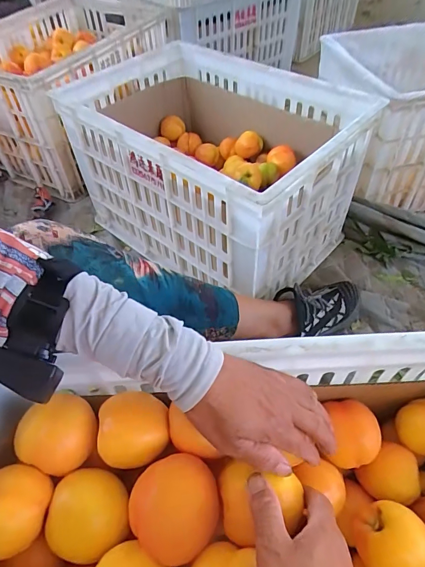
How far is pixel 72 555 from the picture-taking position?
11.90 inches

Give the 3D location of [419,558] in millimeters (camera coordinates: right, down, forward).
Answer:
(172, 229, 315)

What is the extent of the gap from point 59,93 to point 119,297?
23.65 inches

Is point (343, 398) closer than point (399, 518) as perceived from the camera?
No

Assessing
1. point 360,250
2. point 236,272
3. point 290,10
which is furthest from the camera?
point 290,10

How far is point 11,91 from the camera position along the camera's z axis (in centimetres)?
79.8

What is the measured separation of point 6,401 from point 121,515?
17.2cm

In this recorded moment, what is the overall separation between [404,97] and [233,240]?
391mm

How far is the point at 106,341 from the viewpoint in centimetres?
27.8

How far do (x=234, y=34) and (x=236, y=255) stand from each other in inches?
35.12

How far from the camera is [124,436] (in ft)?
1.095

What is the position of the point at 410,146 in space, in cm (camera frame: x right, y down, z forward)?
(37.6, -26.0, 71.6)

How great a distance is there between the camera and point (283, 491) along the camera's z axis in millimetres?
303

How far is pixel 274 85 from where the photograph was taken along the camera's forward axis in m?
0.709

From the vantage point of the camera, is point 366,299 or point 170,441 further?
point 366,299

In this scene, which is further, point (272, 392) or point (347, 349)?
point (347, 349)

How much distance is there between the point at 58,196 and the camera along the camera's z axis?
38.77 inches

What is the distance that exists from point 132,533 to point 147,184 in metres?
0.513

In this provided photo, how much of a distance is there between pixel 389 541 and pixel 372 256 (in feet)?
1.876

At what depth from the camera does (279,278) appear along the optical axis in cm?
67.3

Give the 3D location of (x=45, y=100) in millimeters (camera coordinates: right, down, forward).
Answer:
(-332, -363, 750)

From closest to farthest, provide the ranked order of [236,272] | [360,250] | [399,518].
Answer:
1. [399,518]
2. [236,272]
3. [360,250]

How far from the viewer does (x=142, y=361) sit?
279 millimetres
